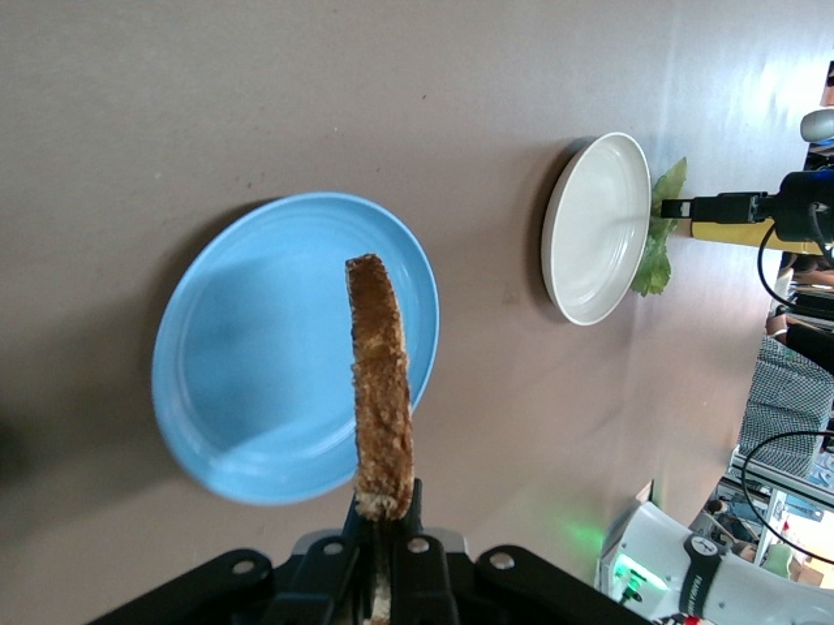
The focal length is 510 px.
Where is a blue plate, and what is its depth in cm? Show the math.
Location: (253, 354)
Edge pixels: (183, 468), (402, 224)
Size in pixels = √((402 - 183)² + (468 - 224)²) = 328 px
Physical size ≈ 19.8 cm
Distance = focal length × physical size / size in pixels = 510 × 19.8 / 328 = 30.8 cm
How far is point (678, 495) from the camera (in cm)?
111.0
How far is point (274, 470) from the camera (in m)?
0.33
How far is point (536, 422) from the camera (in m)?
0.58
